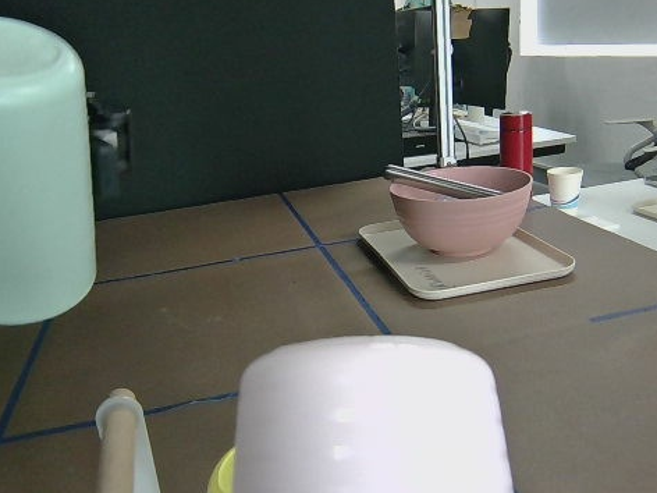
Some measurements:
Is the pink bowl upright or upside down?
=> The pink bowl is upright.
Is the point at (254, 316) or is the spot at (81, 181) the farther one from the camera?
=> Probably the point at (254, 316).
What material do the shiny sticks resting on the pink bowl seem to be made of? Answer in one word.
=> Metal
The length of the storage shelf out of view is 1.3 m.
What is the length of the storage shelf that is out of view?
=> The storage shelf is 1.3 m long.
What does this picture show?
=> A brown work surface marked with blue lines holds a pink bowl on a beige tray, with pale rounded gripper fingers in the foreground and a desk area behind.
